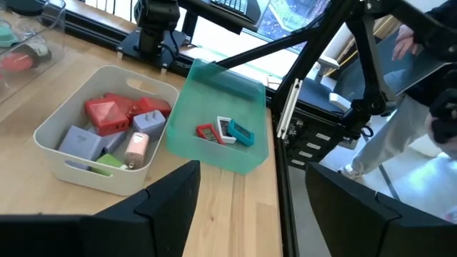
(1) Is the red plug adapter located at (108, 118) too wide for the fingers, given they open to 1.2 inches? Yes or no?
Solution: yes
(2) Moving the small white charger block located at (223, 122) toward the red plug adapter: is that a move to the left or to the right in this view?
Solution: left
